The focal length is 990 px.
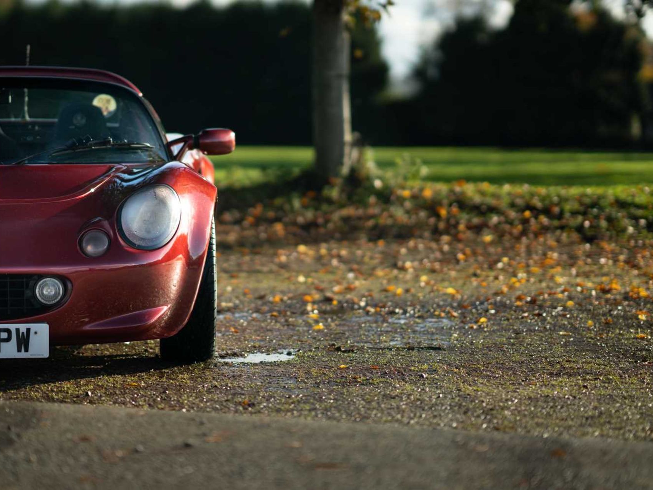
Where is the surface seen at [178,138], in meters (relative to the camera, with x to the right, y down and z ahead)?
(-0.86, -0.62, 5.74)

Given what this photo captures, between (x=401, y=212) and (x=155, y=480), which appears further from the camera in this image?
(x=401, y=212)

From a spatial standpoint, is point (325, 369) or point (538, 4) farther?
point (538, 4)

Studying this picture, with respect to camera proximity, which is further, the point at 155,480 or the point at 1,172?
the point at 1,172

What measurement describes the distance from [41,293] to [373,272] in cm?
489

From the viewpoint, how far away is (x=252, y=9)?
44.7 m

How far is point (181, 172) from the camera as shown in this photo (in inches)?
186

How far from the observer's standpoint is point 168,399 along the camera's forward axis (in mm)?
4152

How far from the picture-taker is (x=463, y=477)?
3079mm

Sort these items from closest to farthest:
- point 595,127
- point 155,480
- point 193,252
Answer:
point 155,480 < point 193,252 < point 595,127

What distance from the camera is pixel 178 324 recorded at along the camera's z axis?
177 inches

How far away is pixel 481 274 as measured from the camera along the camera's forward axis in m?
8.51

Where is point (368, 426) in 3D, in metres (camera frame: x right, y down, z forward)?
(0.15, 0.67, 3.64)

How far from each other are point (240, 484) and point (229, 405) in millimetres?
1046

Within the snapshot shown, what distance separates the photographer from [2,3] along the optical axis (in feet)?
147

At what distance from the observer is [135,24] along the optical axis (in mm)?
44038

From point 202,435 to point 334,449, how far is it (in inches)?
19.3

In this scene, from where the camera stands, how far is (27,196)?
4.39m

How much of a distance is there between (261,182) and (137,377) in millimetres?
9036

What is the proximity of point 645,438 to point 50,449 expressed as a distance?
210cm

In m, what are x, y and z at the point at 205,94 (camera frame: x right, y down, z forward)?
(-5.28, -6.58, 43.28)

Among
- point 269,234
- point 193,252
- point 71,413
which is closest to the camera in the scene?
point 71,413

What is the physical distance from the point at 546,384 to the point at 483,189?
333 inches
